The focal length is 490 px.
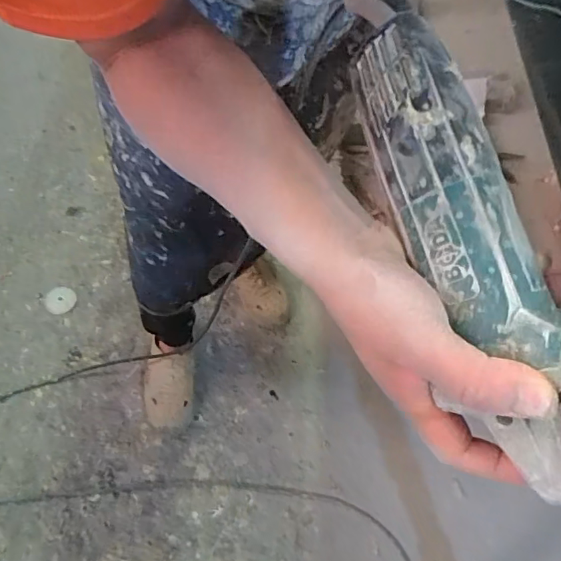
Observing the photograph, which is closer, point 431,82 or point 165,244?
point 431,82

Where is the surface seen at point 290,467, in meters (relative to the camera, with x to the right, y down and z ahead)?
(0.017, 0.394, 1.027)

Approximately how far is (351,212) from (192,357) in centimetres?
86.1

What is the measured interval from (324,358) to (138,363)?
432 millimetres

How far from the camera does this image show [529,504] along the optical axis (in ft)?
3.351

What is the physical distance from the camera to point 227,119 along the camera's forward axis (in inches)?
12.38

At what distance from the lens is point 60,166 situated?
1.417 meters

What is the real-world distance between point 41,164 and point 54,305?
0.492m

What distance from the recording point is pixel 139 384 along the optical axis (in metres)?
1.085

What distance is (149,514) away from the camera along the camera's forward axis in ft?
3.082

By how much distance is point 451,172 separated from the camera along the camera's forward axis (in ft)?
0.842

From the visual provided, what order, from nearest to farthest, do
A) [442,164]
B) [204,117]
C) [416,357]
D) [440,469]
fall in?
[416,357]
[442,164]
[204,117]
[440,469]

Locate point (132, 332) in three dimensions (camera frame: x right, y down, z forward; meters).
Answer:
(-0.357, 0.126, 1.152)

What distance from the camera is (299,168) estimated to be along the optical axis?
305 mm

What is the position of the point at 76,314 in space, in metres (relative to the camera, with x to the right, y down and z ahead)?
(-0.504, 0.084, 1.169)

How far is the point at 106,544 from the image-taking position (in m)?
0.901

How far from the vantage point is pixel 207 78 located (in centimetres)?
32.1

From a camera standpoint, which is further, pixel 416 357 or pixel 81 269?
pixel 81 269

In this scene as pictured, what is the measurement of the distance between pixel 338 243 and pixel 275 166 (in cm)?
6.7

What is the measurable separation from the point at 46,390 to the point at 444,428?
1.007 m

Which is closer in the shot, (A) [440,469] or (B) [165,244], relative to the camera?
(B) [165,244]

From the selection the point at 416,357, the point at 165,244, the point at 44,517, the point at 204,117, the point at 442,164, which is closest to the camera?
the point at 416,357

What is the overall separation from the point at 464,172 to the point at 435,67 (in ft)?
0.196
